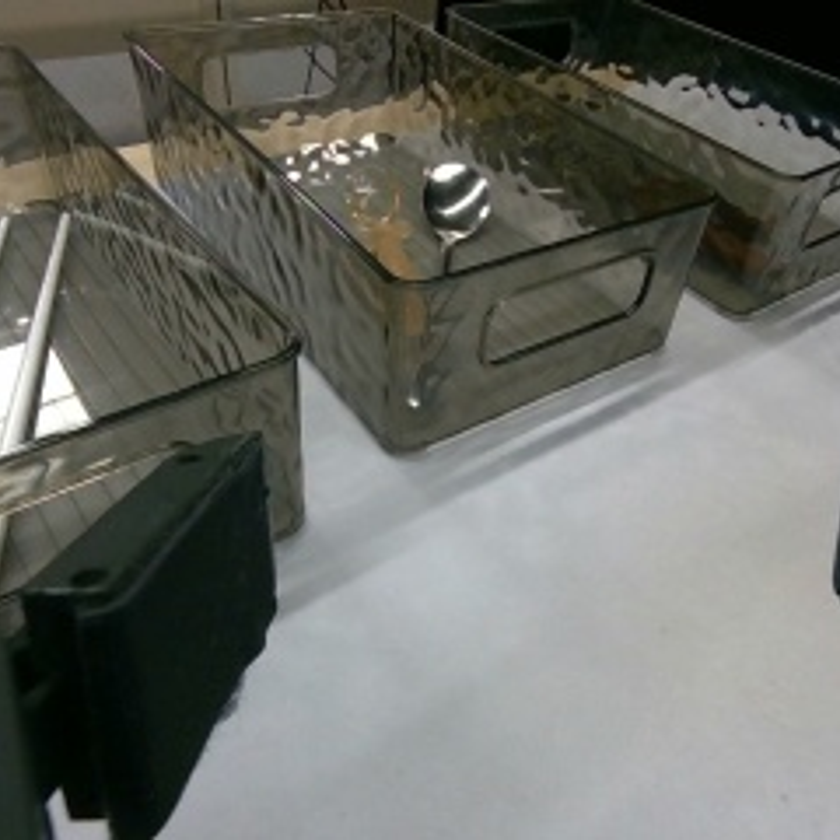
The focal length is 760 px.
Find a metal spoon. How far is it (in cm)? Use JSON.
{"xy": [456, 201], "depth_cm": 38.7}
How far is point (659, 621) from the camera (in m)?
0.243
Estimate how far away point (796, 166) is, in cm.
47.8
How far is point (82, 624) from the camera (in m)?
0.061
